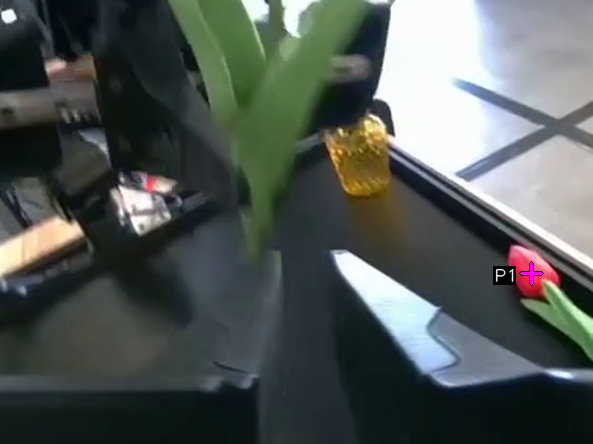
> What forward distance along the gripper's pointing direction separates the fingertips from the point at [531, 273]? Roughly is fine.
About 28 cm.
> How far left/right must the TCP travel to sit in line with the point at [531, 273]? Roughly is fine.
Right 22 cm.
